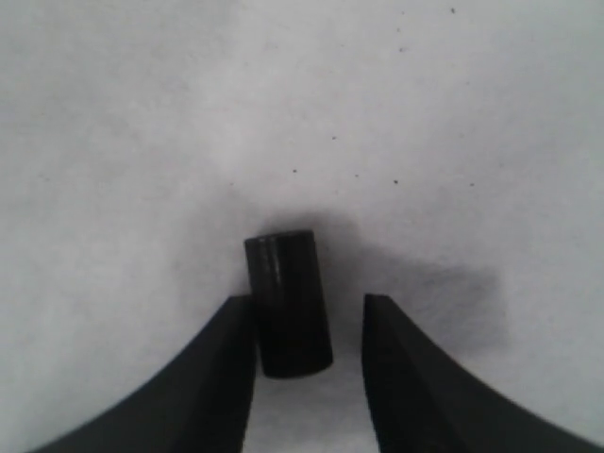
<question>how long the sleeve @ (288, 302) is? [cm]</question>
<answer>It measures roughly 3.4 centimetres.</answer>
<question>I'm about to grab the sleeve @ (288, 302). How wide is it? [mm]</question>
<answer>About 17 millimetres across.</answer>
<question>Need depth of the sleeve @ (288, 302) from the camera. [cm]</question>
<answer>It's roughly 10.9 centimetres from the lens.</answer>
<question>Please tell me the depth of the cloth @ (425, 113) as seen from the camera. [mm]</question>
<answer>I'd estimate 132 millimetres.</answer>
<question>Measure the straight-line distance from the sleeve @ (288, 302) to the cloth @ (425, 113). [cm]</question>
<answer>Roughly 6.6 centimetres in a straight line.</answer>
